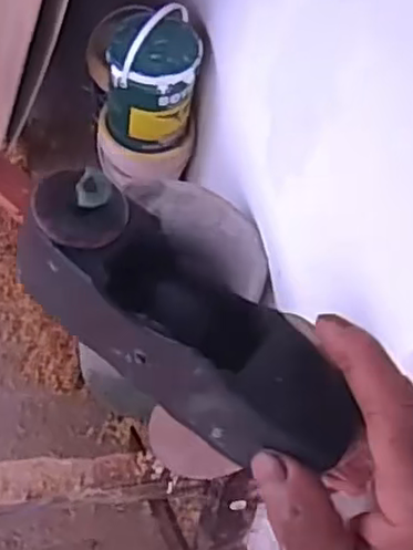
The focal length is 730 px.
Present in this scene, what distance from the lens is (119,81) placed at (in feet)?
4.408

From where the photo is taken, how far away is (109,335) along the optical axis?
275mm

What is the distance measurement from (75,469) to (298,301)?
1.314ft

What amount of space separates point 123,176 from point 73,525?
73.1 cm

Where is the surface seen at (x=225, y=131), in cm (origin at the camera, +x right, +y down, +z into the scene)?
(3.5, -27.3, 140.1)

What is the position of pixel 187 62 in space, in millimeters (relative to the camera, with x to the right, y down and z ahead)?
(-36, -390, 1354)

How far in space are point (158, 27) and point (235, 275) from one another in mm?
496

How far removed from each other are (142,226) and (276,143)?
85.2 centimetres

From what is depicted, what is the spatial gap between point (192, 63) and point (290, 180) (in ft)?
1.346

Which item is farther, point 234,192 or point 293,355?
point 234,192

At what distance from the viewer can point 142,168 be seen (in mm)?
1592

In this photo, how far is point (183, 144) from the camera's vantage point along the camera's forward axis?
155.6 centimetres

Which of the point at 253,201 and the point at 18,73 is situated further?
the point at 18,73

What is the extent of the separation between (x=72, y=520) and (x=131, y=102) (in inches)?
31.05

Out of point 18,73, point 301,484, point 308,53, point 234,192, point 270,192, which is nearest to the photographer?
point 301,484

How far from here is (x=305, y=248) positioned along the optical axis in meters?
1.038

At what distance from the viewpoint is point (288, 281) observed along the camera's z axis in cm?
110.1

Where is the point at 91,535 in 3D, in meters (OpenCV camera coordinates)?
(-0.210, 0.474, 1.307)

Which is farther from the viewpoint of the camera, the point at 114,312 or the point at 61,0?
the point at 61,0

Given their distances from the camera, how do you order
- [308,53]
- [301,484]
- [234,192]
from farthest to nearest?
[234,192], [308,53], [301,484]

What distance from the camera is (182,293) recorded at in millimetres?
275

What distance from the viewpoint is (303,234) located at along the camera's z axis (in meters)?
1.034

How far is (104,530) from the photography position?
1.313m
